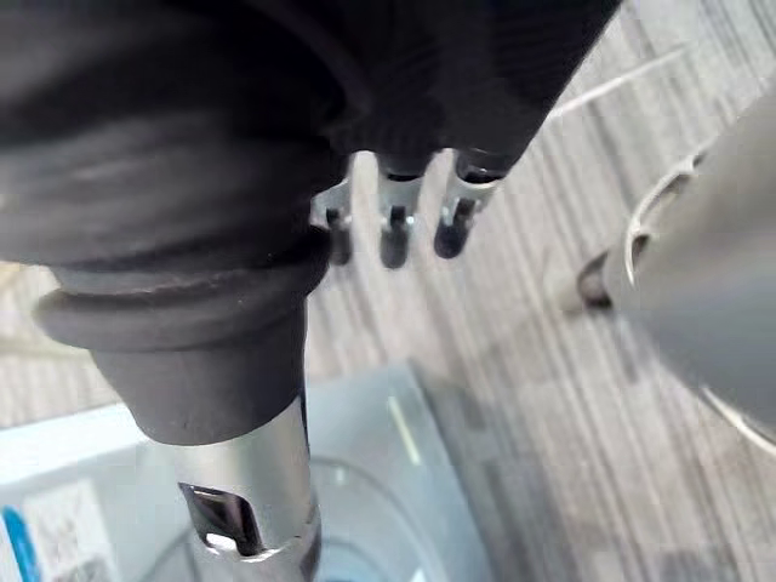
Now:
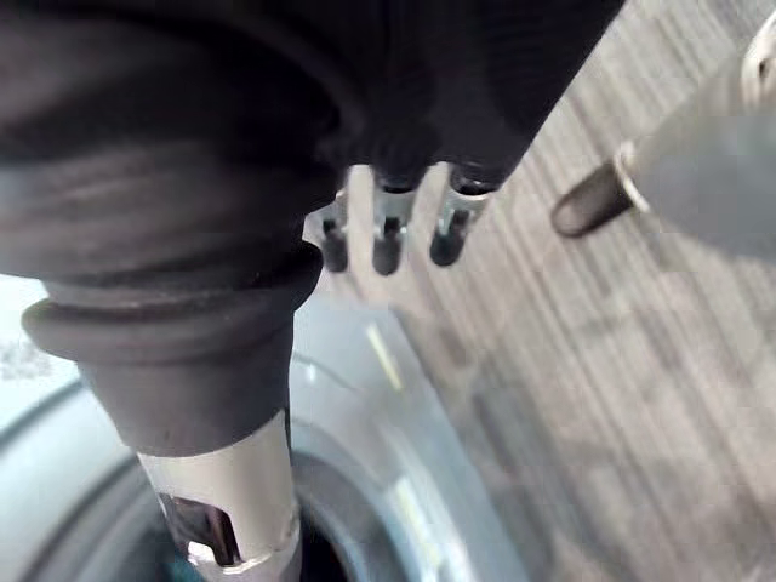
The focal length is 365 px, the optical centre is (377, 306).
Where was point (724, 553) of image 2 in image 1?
out of view
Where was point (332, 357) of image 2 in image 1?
[358, 447]
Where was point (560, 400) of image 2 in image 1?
[572, 479]
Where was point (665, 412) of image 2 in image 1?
[674, 507]
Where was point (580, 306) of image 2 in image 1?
[603, 391]
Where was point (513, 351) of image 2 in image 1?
[530, 423]
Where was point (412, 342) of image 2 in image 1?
[427, 397]
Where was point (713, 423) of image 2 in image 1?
[719, 523]
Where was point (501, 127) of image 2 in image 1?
on the gripper
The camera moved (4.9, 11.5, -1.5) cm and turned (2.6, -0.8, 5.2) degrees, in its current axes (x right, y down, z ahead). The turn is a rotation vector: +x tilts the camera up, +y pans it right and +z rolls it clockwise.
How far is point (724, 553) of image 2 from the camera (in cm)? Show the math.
Match in image 1: out of view, so can't triangulate
Depth by eye ≈ 46.6 cm
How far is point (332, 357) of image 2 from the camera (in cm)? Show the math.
Match in image 1: (358, 447)
Lens distortion: small
With the camera's turn undone = (358, 447) rotated by (-2.6, 0.8, -5.2) degrees = (377, 467)
Disparity in y = 467 - 357 = 110 px
Pixels from centre = 467 - 306 = 161 px
Depth = (focal length * move down - pixels from centre * move ahead) / disparity = (365 * 11.5 - 161 * (-1.5)) / 110 = (4197.5 - (-241.5)) / 110 = 4439 / 110 = 40.4 cm
